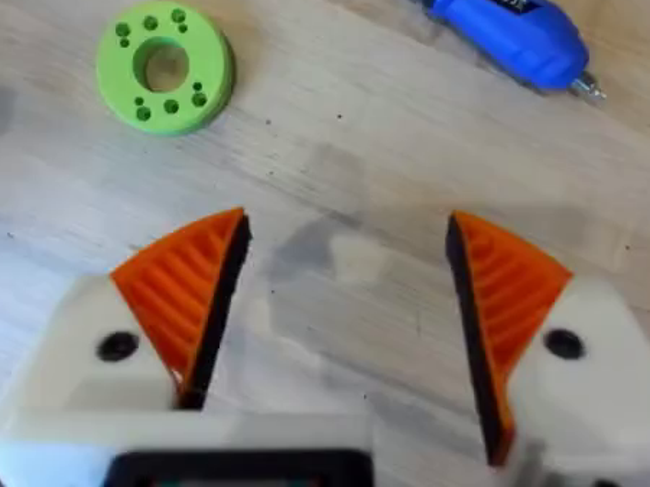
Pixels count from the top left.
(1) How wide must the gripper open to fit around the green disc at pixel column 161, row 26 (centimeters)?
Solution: Approx. 9.0 centimeters.
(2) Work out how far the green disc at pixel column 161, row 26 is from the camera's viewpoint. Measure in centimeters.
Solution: Approx. 35.1 centimeters.
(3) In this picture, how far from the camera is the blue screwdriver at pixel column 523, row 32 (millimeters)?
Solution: Approx. 323 millimeters.
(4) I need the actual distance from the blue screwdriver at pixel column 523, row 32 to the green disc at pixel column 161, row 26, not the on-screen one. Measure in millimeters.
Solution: Approx. 232 millimeters.
